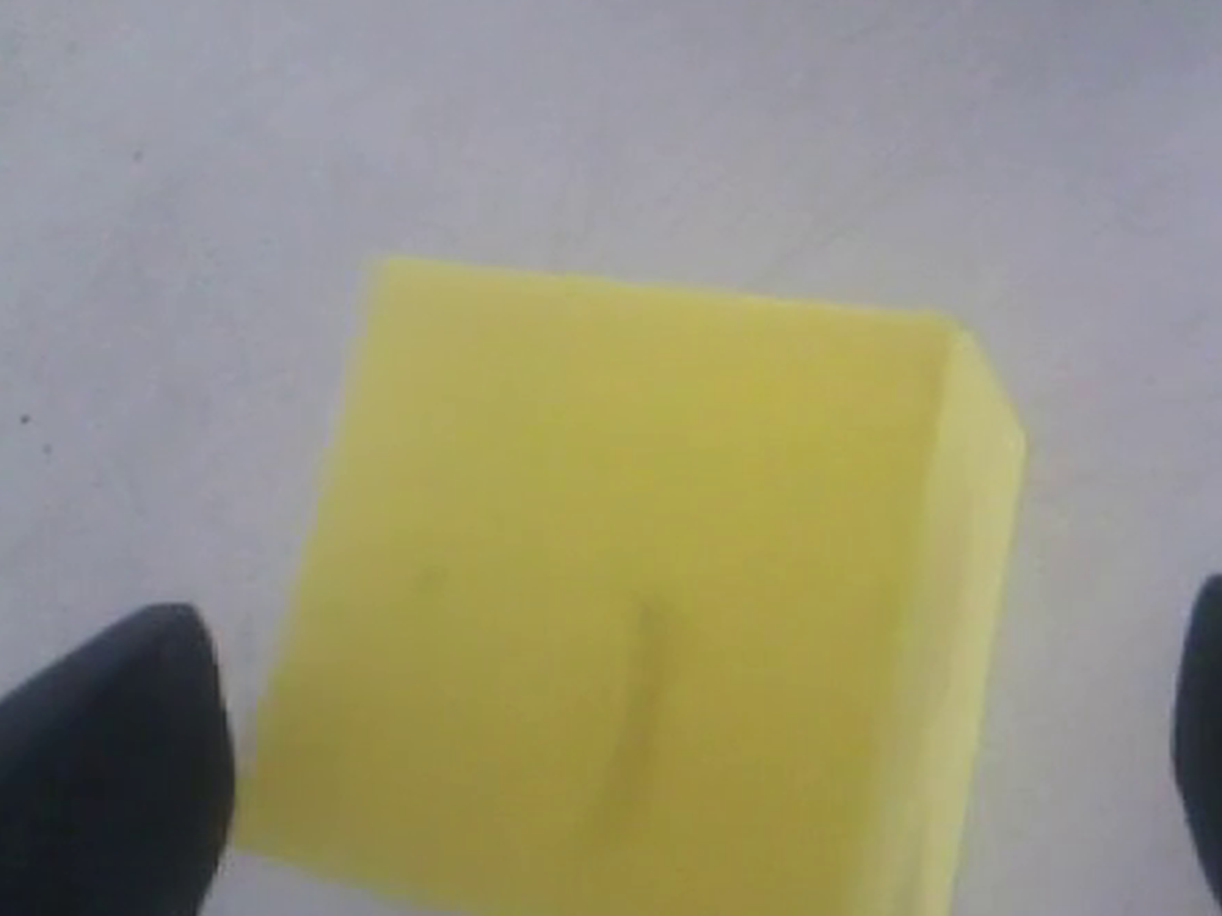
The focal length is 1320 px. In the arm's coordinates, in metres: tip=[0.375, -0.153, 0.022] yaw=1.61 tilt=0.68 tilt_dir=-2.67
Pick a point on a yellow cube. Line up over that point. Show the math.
Yellow cube: at (619, 522)
Going straight down, the gripper lands at: (676, 741)
Error right in the image ≈ -0.003 m
Error up in the image ≈ 0.018 m
Image right, in the arm's axes = (cos(yaw), sin(yaw)) = (cos(1.61), sin(1.61)) = (-0.039, 0.999)
Image up, in the arm's axes = (-sin(yaw), cos(yaw)) = (-0.999, -0.039)
Move = error right * image right + error up * image up = -0.003 * (-0.039, 0.999) + 0.018 * (-0.999, -0.039) = (-0.018, -0.004) m
Target = tip + move = (0.375, -0.153) + (-0.018, -0.004) = (0.357, -0.157) m
Length of the move = sqrt((-0.018)^2 + (-0.004)^2) = 0.018 m
Lined up to begin with (within 0.02 m)? 0.018 < 0.02, so yes
